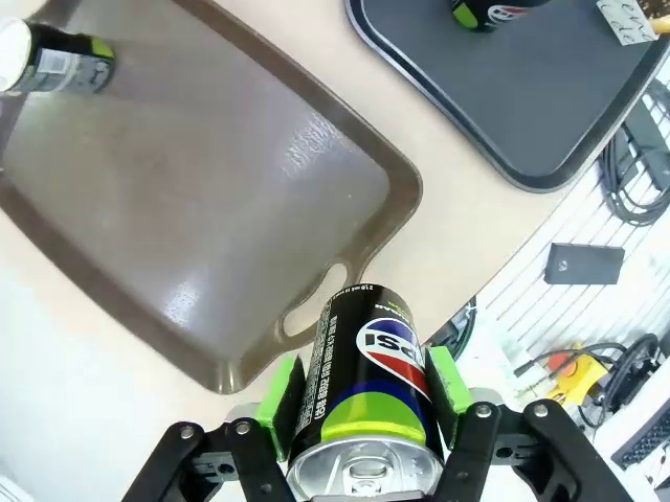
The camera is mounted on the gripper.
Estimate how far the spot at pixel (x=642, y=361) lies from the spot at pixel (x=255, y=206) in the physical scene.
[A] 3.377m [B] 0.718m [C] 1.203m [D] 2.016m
B
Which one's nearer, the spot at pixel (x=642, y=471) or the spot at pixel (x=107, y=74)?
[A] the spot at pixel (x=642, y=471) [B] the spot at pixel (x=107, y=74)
B
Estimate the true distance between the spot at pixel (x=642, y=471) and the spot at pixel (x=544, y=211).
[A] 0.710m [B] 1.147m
A
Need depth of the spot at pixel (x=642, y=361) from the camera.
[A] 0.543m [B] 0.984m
A
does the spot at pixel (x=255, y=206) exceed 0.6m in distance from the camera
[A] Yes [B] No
B
